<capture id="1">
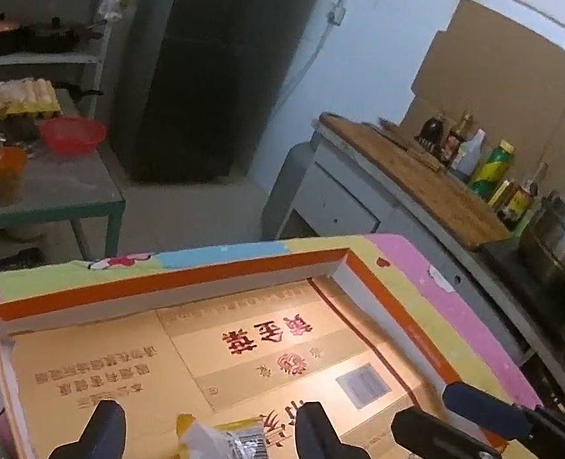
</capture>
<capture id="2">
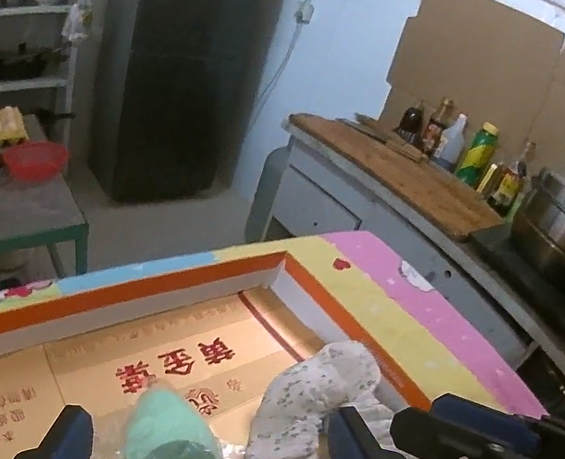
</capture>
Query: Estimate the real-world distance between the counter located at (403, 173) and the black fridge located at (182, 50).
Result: Around 115.4 cm
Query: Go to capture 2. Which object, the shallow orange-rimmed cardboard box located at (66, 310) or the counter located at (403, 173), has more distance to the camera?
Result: The counter
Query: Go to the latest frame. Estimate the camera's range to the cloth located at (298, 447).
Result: Around 17.6 cm
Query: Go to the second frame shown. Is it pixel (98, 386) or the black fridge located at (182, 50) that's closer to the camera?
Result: Pixel (98, 386)
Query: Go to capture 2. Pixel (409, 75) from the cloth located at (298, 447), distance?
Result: Around 148.9 cm
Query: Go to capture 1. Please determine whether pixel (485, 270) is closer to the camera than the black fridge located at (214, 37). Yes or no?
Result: Yes
